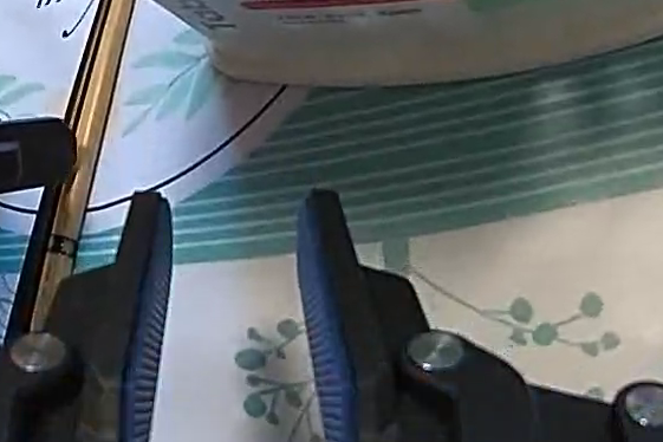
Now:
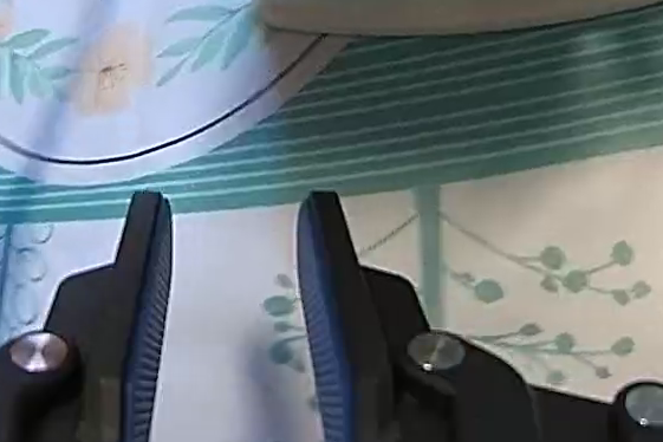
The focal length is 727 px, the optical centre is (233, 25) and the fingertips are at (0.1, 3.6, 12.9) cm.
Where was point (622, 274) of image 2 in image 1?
[591, 326]
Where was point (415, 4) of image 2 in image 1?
[370, 57]
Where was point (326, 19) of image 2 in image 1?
[284, 71]
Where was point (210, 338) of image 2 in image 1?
[188, 388]
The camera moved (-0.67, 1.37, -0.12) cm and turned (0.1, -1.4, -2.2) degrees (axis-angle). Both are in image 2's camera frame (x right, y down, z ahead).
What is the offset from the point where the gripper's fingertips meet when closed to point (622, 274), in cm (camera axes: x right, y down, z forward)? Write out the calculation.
Match in image 1: (591, 326)
Lens distortion: too large to triangulate
Depth ≈ 12.4 cm
Right of the camera ≈ 7.8 cm
Down from the camera ≈ 5.0 cm
Offset = (right, down, depth) - fingertips = (7.8, 5.0, 12.4) - (0.1, 3.6, 12.9) = (7.7, 1.4, -0.5) cm
Would closing now pinch that exact spot? no
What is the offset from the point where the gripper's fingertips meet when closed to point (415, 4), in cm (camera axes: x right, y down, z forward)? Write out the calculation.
Match in image 1: (370, 57)
Lens distortion: small
Corrected for the turn = (370, 57) rotated by (-0.1, 1.4, 2.2) degrees = (387, 64)
Shift in y = 64 - 4 = 60 px
Pixels from centre = 64 - 25 = 39 px
Depth = (focal length * move down - pixels from centre * move ahead) / shift = (727 * 1.37 - 39 * (-0.12)) / 60 = (995.99 - (-4.68)) / 60 = 1000.67 / 60 = 16.7 cm
Right of the camera = (x - centre x) * depth / focal length = (415 - 233) * 16.7 / 727 = 4.2 cm
Down from the camera = (y - centre y) * depth / focal length = (4 - 25) * 16.7 / 727 = -0.5 cm
Offset = (right, down, depth) - fingertips = (4.2, -0.5, 16.7) - (0.1, 3.6, 12.9) = (4.1, -4.1, 3.8) cm
Would closing now pinch that exact spot? no
